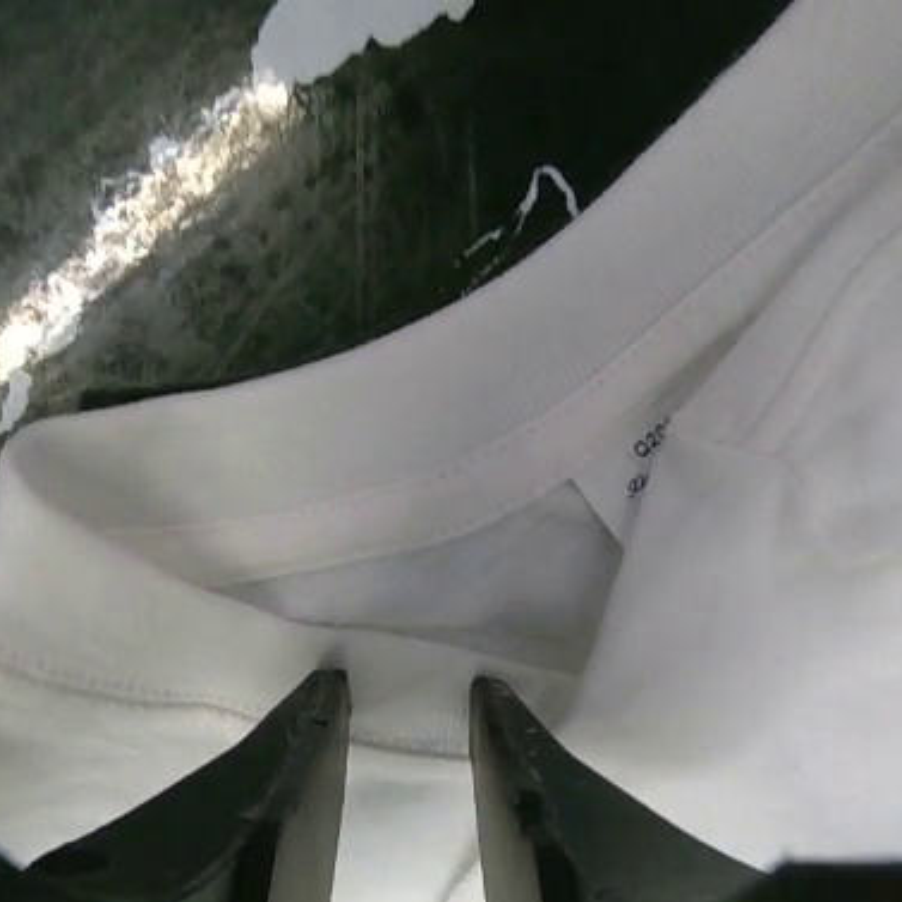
Report fingertip-to-cream-white t-shirt located at x=850, y=611 range. Report lengths in millimetres. Answer in JSON.
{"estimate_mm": 69}
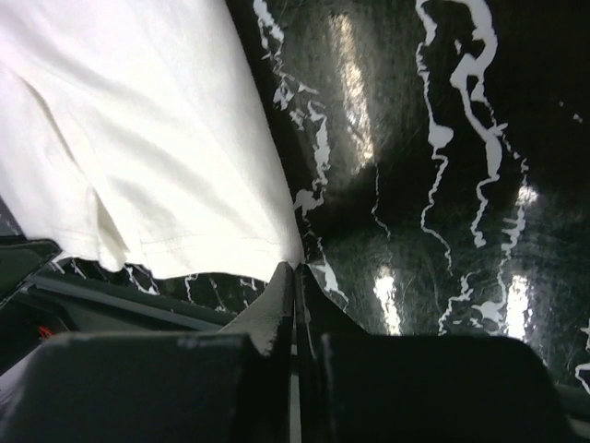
Report fingertip-to-cream-white t-shirt located at x=140, y=159 range. Report lengths in millimetres. Answer in JSON.
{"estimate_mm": 90}
